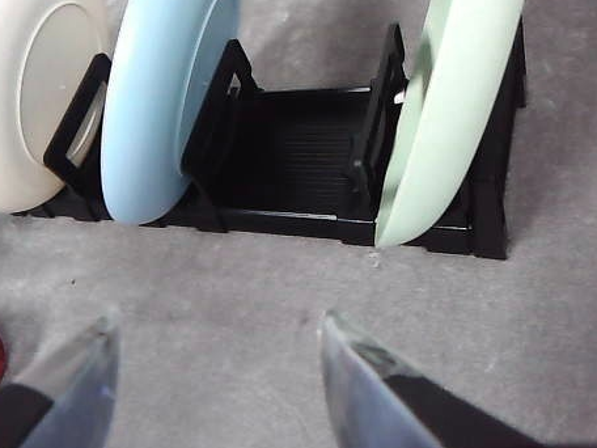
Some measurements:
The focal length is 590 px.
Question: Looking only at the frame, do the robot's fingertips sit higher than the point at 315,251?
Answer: no

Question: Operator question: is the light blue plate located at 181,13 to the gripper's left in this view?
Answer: yes

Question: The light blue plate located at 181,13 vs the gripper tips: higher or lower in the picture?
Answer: higher

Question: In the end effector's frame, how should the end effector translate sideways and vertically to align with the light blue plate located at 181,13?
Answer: 1.9 cm to the left; 6.0 cm up

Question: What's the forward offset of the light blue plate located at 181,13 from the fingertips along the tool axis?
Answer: 18.7 cm

